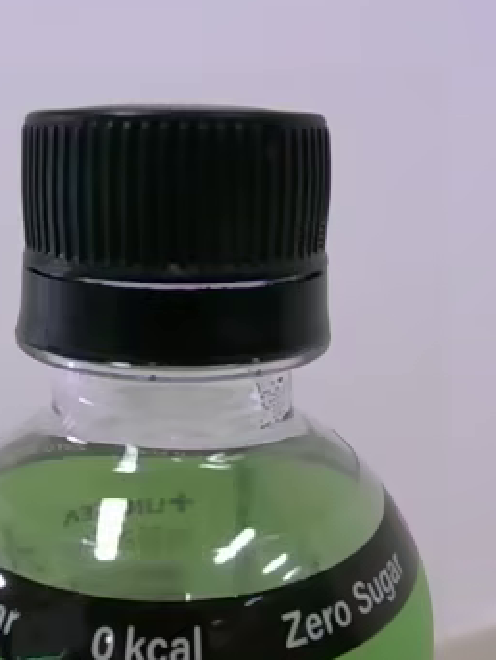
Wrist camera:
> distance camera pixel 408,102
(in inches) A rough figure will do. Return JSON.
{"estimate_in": 13}
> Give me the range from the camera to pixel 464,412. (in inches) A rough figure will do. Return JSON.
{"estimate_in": 13}
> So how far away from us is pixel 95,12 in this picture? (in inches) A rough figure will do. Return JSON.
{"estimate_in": 14}
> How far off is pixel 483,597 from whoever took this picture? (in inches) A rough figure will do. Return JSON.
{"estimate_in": 13}
